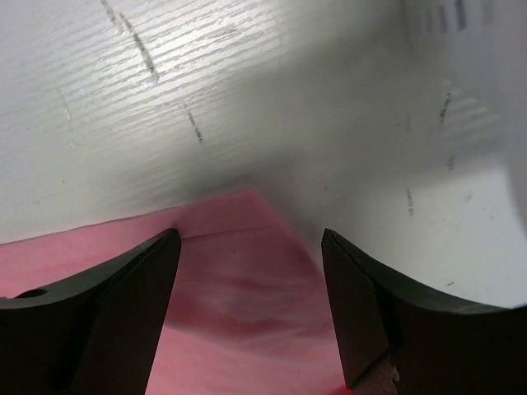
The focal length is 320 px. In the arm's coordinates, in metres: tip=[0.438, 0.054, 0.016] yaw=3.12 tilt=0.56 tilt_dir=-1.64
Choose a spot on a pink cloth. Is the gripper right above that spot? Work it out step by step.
Pink cloth: pixel (248, 329)
Where the gripper would land: (250, 234)
Offset right in the image ~ -0.002 m
Offset up in the image ~ -0.057 m
Image right, in the arm's axes = (cos(yaw), sin(yaw)) = (cos(3.12), sin(3.12)) = (-1.000, 0.022)
Image up, in the arm's axes = (-sin(yaw), cos(yaw)) = (-0.022, -1.000)
Move = offset right * image right + offset up * image up = -0.002 * (-1.000, 0.022) + (-0.057) * (-0.022, -1.000) = (0.003, 0.057) m
New position = tip + move = (0.438, 0.054) + (0.003, 0.057) = (0.441, 0.111) m
Length of the move = sqrt(0.003**2 + 0.057**2) = 0.057 m
Lined up (within 0.02 m)? 0.057 >= 0.02, so no
